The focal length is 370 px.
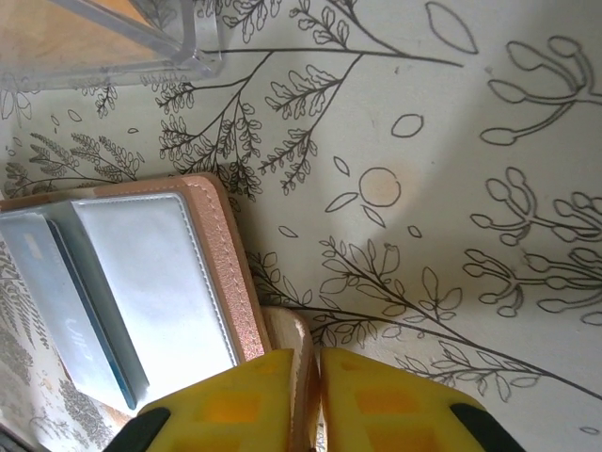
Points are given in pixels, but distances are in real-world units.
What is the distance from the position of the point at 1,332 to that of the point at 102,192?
9.19 inches

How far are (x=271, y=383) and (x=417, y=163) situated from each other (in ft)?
0.169

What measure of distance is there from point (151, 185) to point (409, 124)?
0.072 meters

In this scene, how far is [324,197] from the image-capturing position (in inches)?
3.35

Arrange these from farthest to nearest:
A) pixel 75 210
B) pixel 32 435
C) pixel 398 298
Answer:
pixel 32 435, pixel 75 210, pixel 398 298

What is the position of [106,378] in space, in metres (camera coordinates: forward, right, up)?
(0.159, -0.086, -0.067)

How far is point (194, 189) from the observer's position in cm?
9.5

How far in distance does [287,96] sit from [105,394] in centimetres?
16.3

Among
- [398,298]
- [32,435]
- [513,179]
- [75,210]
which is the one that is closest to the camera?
[513,179]

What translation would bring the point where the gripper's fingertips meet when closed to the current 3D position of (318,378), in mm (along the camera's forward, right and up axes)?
(2, 3, -4)

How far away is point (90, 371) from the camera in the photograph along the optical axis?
0.166m

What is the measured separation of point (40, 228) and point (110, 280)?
37 millimetres

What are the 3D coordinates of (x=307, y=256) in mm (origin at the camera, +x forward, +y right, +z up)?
(94, 1, -8)

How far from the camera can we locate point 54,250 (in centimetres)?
13.8

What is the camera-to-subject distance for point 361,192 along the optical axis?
0.080 metres

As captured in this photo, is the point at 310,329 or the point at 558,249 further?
the point at 310,329

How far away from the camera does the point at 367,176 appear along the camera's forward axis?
0.256 feet

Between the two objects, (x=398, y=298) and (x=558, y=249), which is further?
(x=398, y=298)

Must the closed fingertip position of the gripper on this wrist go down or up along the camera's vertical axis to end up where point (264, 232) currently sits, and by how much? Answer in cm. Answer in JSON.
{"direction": "up", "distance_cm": 3.4}

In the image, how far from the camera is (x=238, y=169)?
0.311 feet

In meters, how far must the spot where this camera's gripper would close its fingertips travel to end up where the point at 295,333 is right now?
0.012

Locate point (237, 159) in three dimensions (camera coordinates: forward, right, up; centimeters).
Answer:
(9.4, -1.7, 1.7)

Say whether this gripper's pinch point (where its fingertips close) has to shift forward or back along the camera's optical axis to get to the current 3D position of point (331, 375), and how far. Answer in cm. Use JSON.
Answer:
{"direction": "back", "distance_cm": 1.9}

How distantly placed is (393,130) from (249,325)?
6.4 cm

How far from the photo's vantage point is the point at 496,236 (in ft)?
0.227

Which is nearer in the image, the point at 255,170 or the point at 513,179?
the point at 513,179

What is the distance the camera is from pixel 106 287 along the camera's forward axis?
135 millimetres
